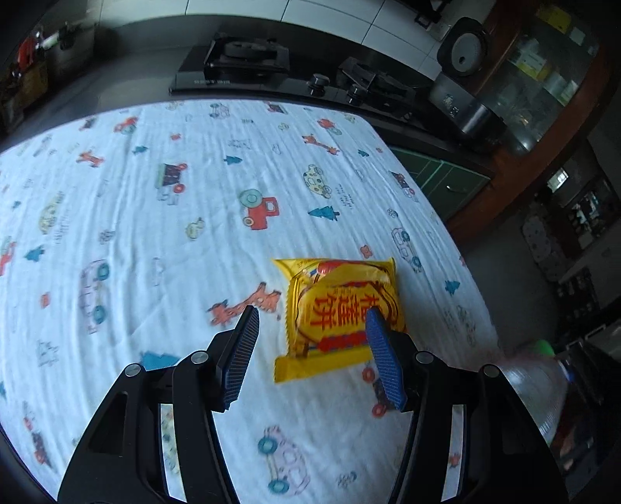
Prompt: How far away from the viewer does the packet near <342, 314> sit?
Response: I'd say 5.3 inches.

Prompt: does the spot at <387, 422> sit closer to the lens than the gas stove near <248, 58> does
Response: Yes

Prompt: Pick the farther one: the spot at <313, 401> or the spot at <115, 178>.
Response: The spot at <115, 178> is farther.

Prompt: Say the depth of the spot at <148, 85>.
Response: The depth is 11.5 inches.

